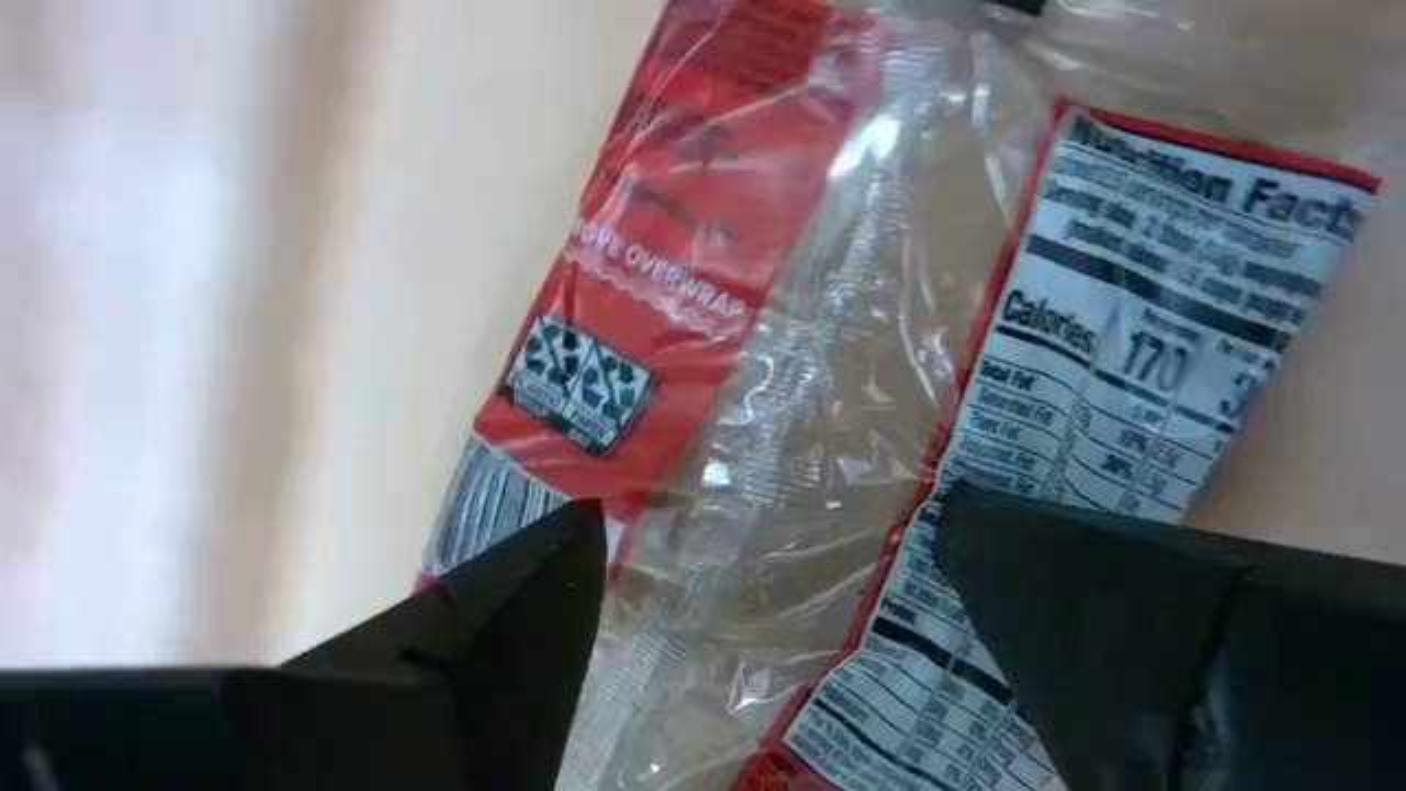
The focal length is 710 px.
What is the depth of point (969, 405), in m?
0.099
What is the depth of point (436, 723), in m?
0.057
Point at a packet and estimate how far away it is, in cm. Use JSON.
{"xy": [950, 260], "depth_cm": 9.9}
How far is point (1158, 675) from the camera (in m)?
0.062
